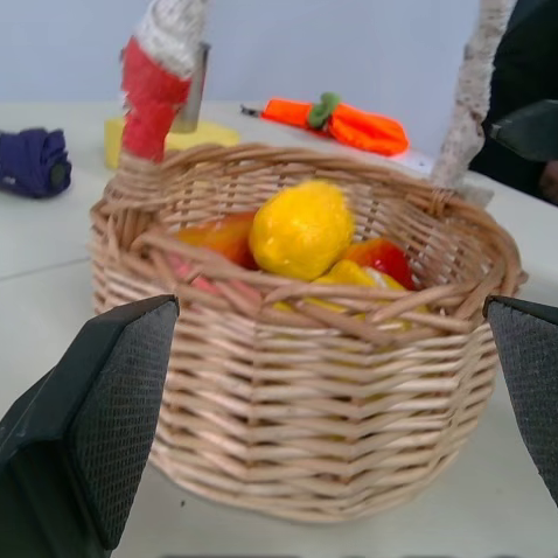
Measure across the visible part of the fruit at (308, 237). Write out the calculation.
Real size ≈ 4.7 cm
Opposite edges: (270, 199), (333, 262)
Size in the image = √((333 − 270)² + (262 − 199)²) = 89 px
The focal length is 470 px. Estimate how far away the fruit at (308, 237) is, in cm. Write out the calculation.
Depth = focal length × real size ÷ size in the image = 470 × 4.7 ÷ 89 = 24.8 cm
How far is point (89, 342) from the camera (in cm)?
7.3
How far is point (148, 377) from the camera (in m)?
0.084
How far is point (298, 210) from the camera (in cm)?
23.7
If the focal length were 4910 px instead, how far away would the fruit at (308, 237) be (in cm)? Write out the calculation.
Depth = focal length × real size ÷ size in the image = 4910 × 4.7 ÷ 89 = 259.3 cm
